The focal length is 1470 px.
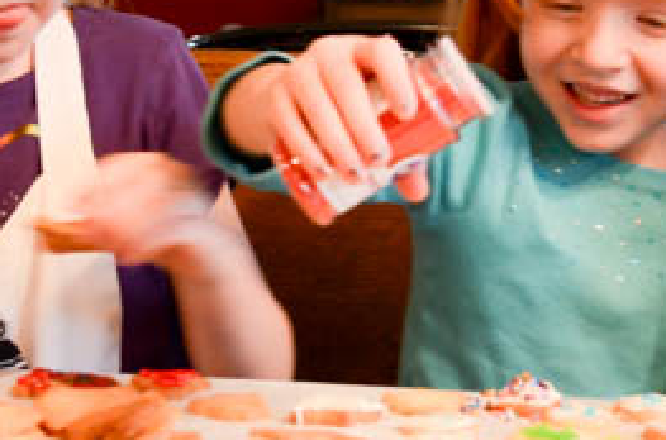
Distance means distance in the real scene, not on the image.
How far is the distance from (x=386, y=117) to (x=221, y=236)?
401mm

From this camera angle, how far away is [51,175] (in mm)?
1337

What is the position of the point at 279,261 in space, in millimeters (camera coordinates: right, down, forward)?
(-58, 46, 1640)

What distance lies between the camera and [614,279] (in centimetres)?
128

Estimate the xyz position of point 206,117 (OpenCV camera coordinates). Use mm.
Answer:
(-96, -79, 1131)

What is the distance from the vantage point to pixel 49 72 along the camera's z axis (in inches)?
54.5

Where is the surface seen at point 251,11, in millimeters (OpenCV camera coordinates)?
(-322, -835, 5892)

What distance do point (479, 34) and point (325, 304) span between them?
40cm

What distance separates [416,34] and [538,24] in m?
0.93

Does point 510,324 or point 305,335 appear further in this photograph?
point 305,335

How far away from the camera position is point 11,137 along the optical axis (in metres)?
1.35

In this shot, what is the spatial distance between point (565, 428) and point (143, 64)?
0.66m

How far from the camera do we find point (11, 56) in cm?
135

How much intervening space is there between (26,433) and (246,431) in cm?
13

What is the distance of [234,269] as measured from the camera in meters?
1.25

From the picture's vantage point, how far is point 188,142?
4.58 feet

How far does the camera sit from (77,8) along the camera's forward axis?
146 cm

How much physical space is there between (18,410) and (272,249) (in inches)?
28.3

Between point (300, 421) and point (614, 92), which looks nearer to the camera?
point (300, 421)

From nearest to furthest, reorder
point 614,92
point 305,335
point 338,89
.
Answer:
point 338,89 → point 614,92 → point 305,335

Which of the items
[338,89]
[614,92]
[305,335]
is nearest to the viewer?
[338,89]

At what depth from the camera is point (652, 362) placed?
1.29m
